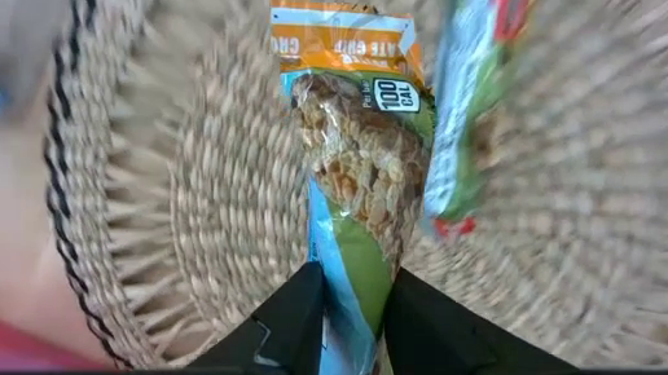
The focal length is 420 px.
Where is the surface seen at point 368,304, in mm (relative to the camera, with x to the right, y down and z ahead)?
(7, 26, 93)

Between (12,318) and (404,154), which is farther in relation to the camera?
(12,318)

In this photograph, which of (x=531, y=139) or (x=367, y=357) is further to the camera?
(x=531, y=139)

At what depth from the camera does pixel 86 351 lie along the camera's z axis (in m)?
0.221

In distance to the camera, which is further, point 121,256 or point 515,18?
point 121,256

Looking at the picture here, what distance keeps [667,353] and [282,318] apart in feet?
0.854

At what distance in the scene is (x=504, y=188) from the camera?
20.7cm

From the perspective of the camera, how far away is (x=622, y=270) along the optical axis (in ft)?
0.726

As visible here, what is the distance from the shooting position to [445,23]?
0.188 metres

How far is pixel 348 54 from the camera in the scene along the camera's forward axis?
87 mm

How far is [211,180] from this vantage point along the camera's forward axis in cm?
19.9

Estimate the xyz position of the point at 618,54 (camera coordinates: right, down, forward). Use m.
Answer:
(0.128, -0.060, 0.197)

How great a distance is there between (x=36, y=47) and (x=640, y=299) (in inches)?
12.75

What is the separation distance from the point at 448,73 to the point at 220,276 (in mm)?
143

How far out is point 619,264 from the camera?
8.68 inches

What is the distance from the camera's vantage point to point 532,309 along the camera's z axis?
223mm

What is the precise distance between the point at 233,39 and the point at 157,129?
5.5 centimetres

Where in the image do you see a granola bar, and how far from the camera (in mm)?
[352,140], 86 mm
